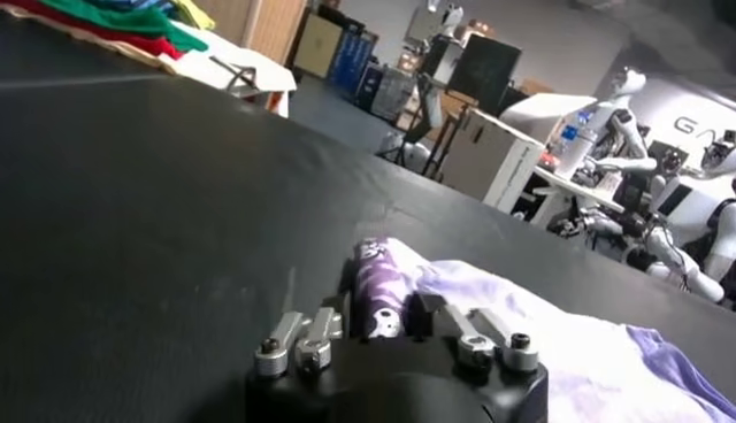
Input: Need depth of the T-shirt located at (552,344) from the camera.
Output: around 262 mm
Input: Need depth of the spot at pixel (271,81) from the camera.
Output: around 934 mm
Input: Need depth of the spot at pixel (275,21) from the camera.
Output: around 2089 mm
